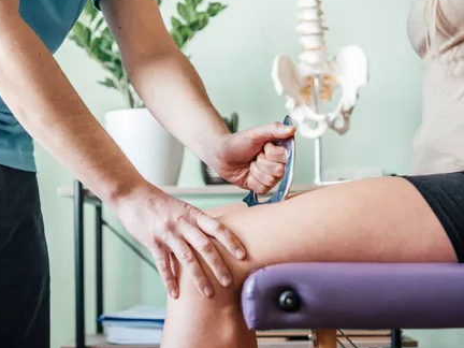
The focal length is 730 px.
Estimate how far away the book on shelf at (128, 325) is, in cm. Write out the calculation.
Opposite edges: (98, 318), (164, 318)
Real span: about 15.5 cm
Span in the image = 164 - 98 = 66 px
Distance from the camera = focal length * real span / span in the image = 730 * 15.5 / 66 = 171.4 cm
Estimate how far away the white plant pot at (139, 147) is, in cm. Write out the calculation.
Opposite edges: (106, 112), (177, 183)
Real span: about 24.5 cm
Span in the image = sqrt((177 - 106)^2 + (183 - 112)^2) = 100 px
Distance from the camera = focal length * real span / span in the image = 730 * 24.5 / 100 = 178.8 cm
